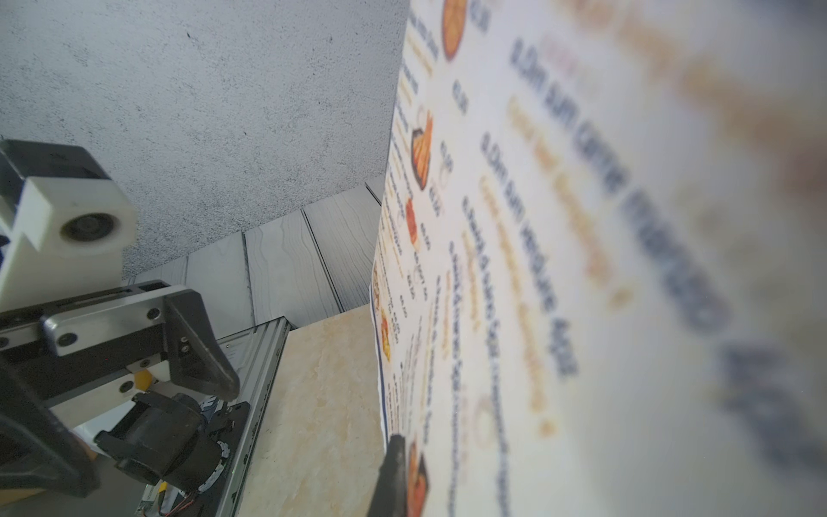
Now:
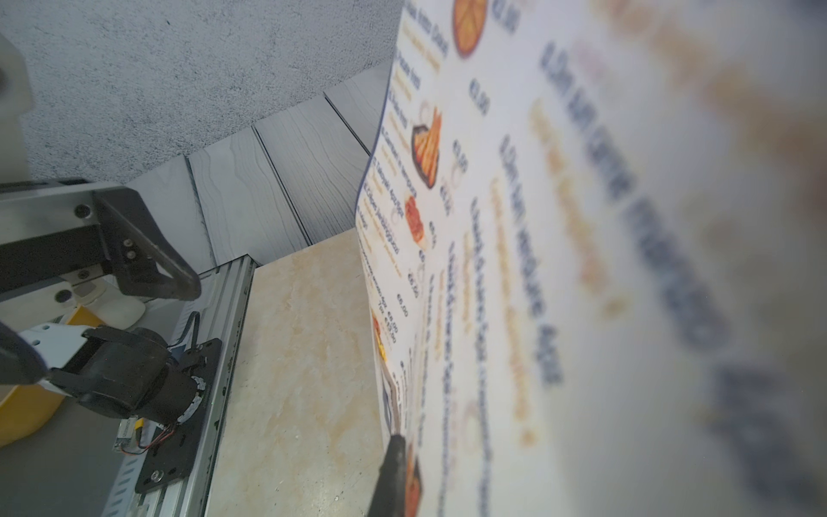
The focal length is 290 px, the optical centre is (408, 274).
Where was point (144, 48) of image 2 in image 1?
[224, 151]
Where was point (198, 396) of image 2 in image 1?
[221, 464]
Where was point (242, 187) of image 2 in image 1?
[286, 258]
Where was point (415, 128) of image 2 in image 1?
moved
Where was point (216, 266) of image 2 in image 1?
[254, 326]
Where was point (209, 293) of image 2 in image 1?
[244, 353]
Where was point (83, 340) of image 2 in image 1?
[132, 404]
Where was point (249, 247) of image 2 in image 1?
[286, 310]
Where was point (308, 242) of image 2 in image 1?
[340, 309]
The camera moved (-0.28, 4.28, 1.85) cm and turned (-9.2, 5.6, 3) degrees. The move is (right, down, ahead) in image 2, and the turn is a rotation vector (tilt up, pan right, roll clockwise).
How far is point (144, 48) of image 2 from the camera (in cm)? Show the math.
Same point in image 1: (224, 151)
Lens distortion: small, but non-square pixels can throw off triangulation
Estimated depth ≈ 39.0 cm
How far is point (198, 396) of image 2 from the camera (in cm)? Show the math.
Same point in image 1: (221, 464)
Lens distortion: small, but non-square pixels can throw off triangulation
Estimated depth ≈ 41.3 cm
